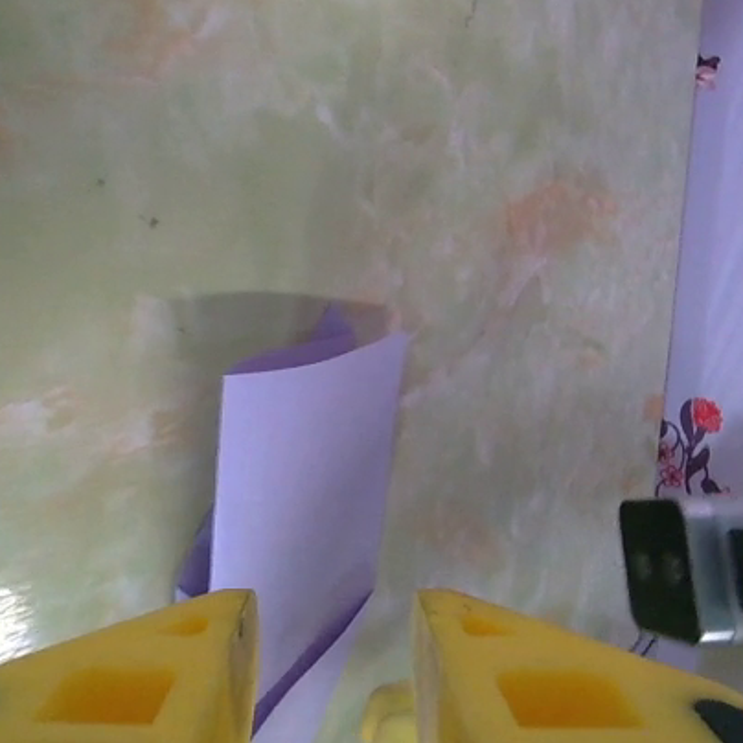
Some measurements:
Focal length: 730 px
hand lateral shift for the paper at pixel <291, 532> - left: 0.013 m
the paper at pixel <291, 532> offset from the jaw tips along pointing direction - 0.087 m
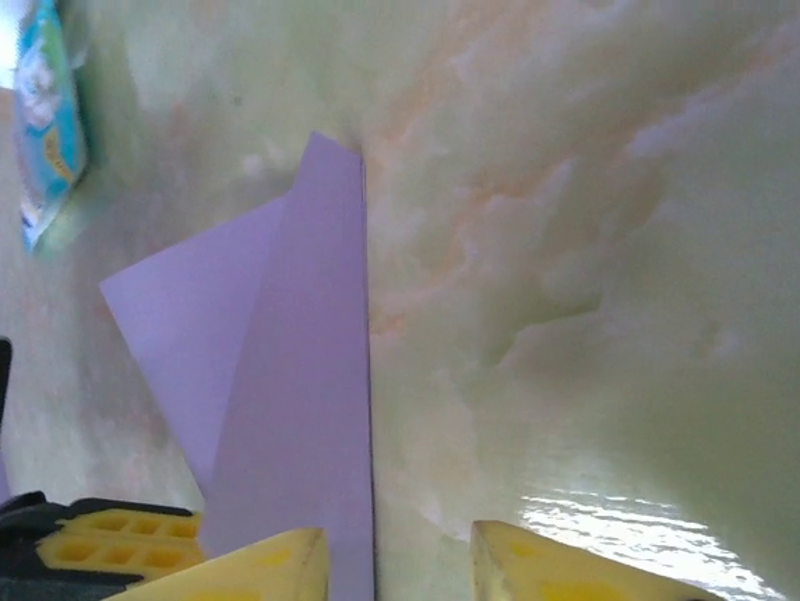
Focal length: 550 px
hand lateral shift for the teal packet at pixel <50, 143> - left: 0.160 m
the teal packet at pixel <50, 143> offset from the jaw tips along pointing direction - 0.197 m
